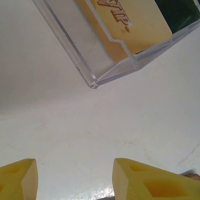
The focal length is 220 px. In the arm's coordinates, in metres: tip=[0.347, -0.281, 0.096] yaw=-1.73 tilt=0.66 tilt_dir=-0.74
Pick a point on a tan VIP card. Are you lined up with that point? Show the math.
Tan VIP card: pixel (126, 10)
Going straight down, the gripper lands at: (35, 142)
Error right in the picture ≈ 0.056 m
Error up in the picture ≈ 0.096 m
Picture right, in the arm's axes = (cos(yaw), sin(yaw)) = (cos(-1.73), sin(-1.73)) = (-0.159, -0.987)
Picture up, in the arm's axes = (-sin(yaw), cos(yaw)) = (0.987, -0.159)
Move = error right × picture right + error up × picture up = 0.056 × (-0.159, -0.987) + 0.096 × (0.987, -0.159) = (0.086, -0.071) m
Target = tip + move = (0.347, -0.281) + (0.086, -0.071) = (0.433, -0.352) m
Distance to move = √(0.086² + (-0.071)²) = 0.112 m
Lined up (within 0.02 m)? 0.112 ≥ 0.02, so no
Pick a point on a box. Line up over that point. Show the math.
Box: pixel (77, 40)
Going straight down, the gripper lands at: (35, 142)
Error right in the picture ≈ 0.034 m
Error up in the picture ≈ 0.083 m
Picture right, in the arm's axes = (cos(yaw), sin(yaw)) = (cos(-1.73), sin(-1.73)) = (-0.159, -0.987)
Picture up, in the arm's axes = (-sin(yaw), cos(yaw)) = (0.987, -0.159)
Move = error right × picture right + error up × picture up = 0.034 × (-0.159, -0.987) + 0.083 × (0.987, -0.159) = (0.077, -0.047) m
Target = tip + move = (0.347, -0.281) + (0.077, -0.047) = (0.424, -0.328) m
Distance to move = √(0.077² + (-0.047)²) = 0.090 m
Lined up to begin with (within 0.02 m)? 0.090 ≥ 0.02, so no
